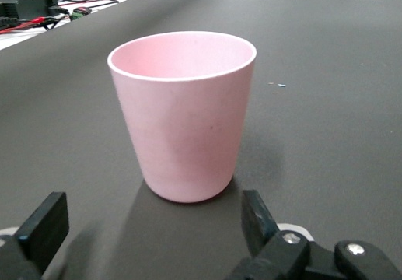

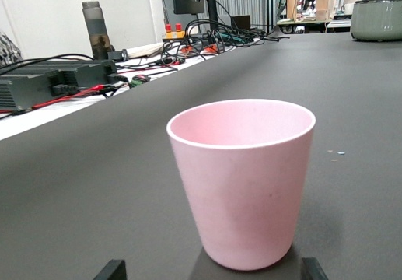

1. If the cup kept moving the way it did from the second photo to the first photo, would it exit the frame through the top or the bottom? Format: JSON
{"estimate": "the top"}
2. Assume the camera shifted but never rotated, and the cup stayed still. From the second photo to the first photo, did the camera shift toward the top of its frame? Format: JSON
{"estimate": "no"}
